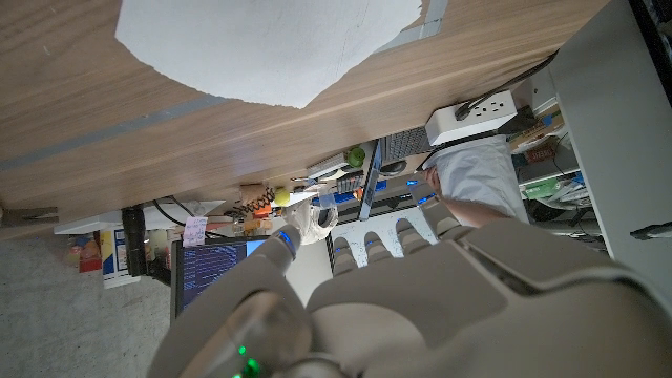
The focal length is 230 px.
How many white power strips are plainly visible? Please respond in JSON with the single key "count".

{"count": 1}

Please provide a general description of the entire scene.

The photo shows a cluttered workspace with a wood-grain surface, a torn piece of white paper, a power strip, a lit screen and assorted small items. A grey robotic hand with small blue and green lights occupies the lower part of the view. A person's arm is partly visible on the right, and a grey floor can be seen on the left.

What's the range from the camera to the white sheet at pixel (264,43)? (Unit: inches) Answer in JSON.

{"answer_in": 8.4}

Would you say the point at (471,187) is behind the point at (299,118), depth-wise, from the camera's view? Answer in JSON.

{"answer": true}

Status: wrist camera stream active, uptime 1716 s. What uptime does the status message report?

1716 s

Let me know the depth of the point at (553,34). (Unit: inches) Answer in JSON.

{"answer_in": 11.9}

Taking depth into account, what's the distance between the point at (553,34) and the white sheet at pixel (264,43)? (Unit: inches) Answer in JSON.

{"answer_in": 14.4}

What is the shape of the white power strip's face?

Roughly rectangular.

